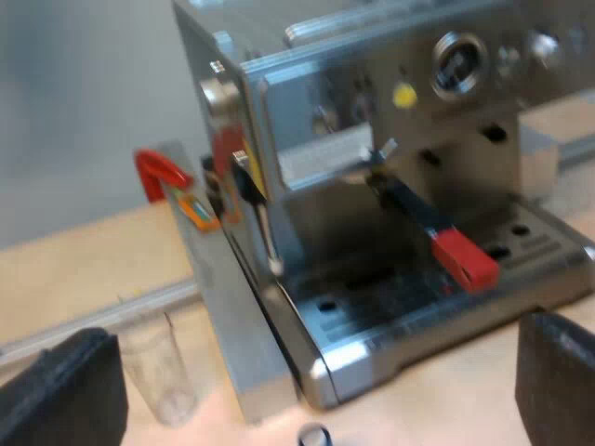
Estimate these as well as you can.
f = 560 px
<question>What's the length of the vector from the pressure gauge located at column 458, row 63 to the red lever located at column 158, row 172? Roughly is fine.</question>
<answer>I get 54 cm.</answer>
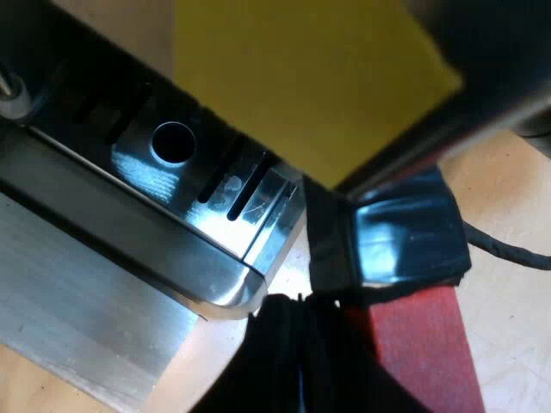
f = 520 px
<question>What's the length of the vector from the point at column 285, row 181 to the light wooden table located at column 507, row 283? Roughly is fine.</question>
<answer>I get 18 cm.</answer>
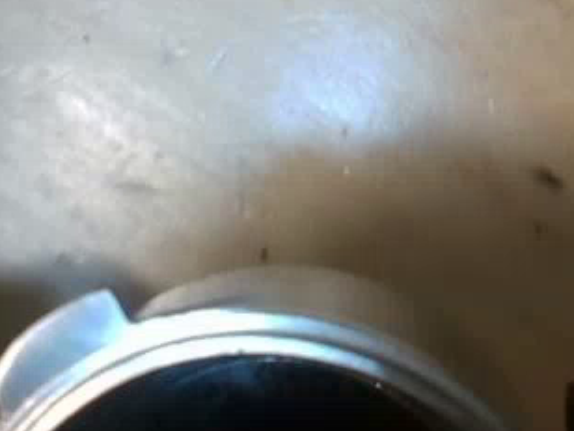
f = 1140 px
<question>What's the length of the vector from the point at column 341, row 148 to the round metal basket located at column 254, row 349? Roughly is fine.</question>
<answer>I get 6 cm.</answer>
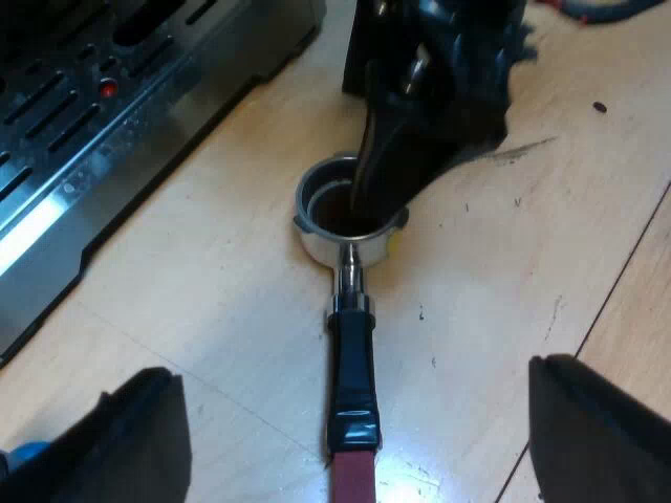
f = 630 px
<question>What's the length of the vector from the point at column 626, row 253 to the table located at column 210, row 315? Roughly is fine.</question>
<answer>I get 25 cm.</answer>
